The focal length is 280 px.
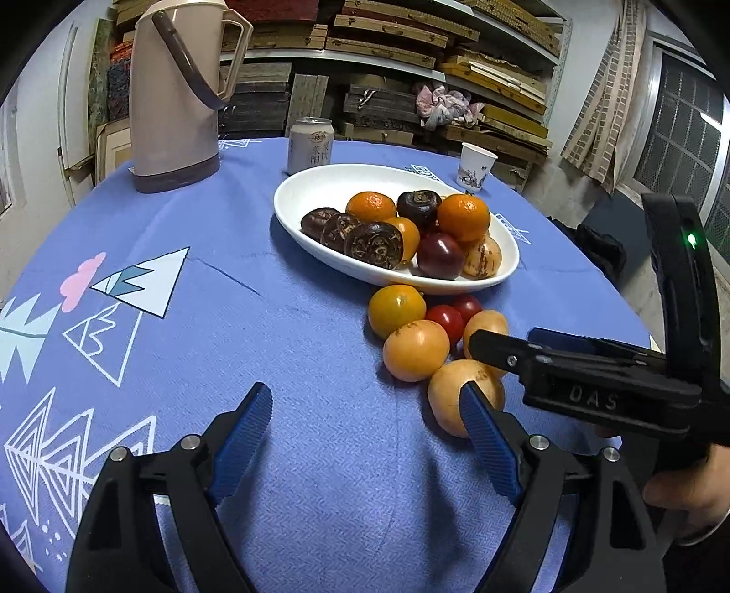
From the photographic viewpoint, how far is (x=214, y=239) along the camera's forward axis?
9.30 inches

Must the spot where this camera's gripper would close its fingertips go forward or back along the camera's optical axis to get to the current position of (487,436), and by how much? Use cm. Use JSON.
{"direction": "back", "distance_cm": 4.5}

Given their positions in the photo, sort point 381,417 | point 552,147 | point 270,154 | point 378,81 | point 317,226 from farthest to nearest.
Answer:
1. point 552,147
2. point 378,81
3. point 270,154
4. point 317,226
5. point 381,417

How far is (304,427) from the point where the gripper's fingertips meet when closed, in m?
0.044

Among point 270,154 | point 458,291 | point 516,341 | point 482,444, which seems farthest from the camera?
point 270,154

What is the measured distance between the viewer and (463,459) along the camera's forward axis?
0.137 metres

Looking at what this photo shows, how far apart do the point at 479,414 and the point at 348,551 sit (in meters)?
0.089

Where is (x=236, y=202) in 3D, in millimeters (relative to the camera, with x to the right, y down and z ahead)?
(-155, -129, 293)

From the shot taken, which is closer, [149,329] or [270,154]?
[149,329]

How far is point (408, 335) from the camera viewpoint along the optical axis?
0.153 metres

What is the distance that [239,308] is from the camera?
186 millimetres

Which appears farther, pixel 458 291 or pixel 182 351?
pixel 458 291

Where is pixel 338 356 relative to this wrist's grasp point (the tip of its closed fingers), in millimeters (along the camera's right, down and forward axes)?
(-17, -6, 44)

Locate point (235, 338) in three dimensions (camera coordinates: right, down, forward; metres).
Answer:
(-0.085, 0.018, 0.168)

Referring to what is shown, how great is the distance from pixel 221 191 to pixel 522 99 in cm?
163.9

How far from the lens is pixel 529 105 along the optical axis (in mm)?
1070

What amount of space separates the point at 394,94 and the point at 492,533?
151.7 centimetres

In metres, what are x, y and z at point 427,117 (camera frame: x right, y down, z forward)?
(0.294, -0.931, 1.093)

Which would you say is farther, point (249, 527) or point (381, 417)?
point (381, 417)

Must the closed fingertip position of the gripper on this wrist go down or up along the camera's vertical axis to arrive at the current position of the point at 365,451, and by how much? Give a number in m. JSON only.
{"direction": "down", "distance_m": 0.039}

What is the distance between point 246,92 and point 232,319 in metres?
1.330

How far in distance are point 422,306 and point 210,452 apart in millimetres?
143

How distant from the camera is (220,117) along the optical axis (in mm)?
960

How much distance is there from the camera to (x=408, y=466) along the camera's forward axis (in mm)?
131

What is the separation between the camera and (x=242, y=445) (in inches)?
3.28

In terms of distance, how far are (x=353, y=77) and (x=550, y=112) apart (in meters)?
1.222

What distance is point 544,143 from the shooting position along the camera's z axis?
120.0 centimetres
